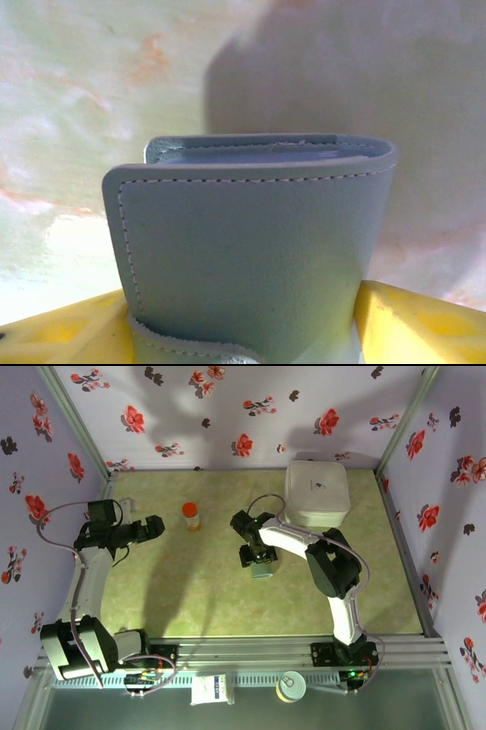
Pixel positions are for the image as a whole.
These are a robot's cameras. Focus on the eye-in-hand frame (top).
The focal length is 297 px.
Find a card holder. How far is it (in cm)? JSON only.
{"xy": [251, 257], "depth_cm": 6.6}
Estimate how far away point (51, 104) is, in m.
0.09
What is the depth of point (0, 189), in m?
0.10
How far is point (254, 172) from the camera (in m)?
0.06
